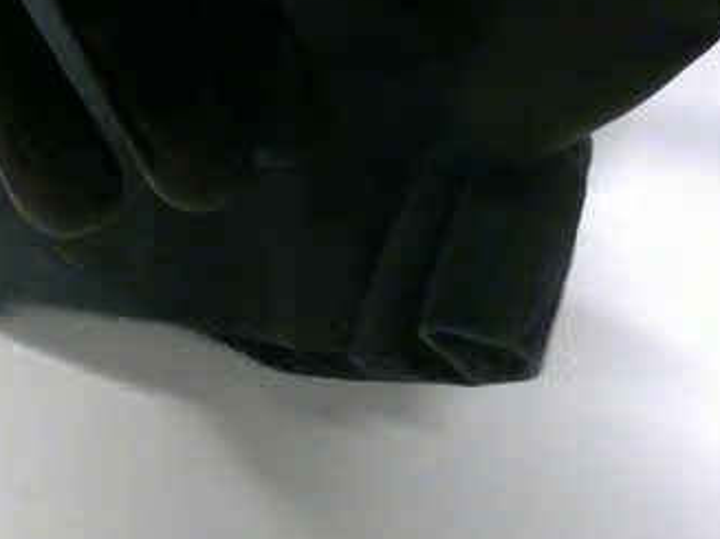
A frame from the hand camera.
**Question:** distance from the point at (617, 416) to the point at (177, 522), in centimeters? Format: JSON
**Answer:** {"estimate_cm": 11.1}

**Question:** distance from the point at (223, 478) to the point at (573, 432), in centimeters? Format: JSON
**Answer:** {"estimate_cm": 8.7}

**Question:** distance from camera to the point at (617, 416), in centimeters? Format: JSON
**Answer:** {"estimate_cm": 21.5}

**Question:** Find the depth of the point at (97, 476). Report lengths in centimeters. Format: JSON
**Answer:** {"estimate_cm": 22.4}

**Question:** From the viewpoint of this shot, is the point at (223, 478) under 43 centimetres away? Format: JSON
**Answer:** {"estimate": true}

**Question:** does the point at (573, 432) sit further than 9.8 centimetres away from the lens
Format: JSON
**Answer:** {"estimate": true}

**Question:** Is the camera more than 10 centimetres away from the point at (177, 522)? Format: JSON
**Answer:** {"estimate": true}

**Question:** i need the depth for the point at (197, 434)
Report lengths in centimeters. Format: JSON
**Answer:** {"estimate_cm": 22.6}

